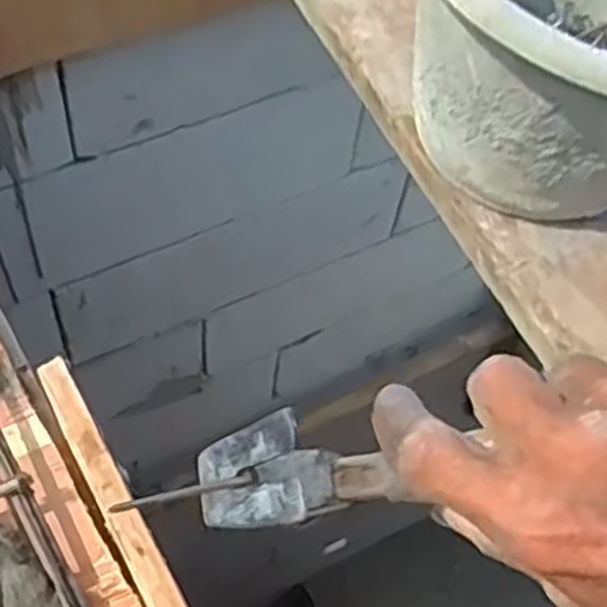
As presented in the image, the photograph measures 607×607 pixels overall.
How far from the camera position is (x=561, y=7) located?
664 mm

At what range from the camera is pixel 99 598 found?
44.2 centimetres

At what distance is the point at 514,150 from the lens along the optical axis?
0.53 meters

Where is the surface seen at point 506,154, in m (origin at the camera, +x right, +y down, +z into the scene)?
(0.119, -0.084, 0.541)

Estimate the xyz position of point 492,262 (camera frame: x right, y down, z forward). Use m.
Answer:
(0.122, -0.022, 0.581)

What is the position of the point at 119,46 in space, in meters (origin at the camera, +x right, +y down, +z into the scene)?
(-0.202, -0.270, 0.982)

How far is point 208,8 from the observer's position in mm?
979

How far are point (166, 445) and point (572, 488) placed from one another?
1.60 meters

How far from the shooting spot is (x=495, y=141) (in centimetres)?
53.7

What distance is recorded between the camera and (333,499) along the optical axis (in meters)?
0.28

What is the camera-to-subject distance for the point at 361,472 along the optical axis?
282 millimetres

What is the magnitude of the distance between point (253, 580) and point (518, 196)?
0.35 m

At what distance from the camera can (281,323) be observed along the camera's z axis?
175.6 cm

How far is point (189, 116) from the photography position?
1100 millimetres

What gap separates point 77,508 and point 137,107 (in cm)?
67.8
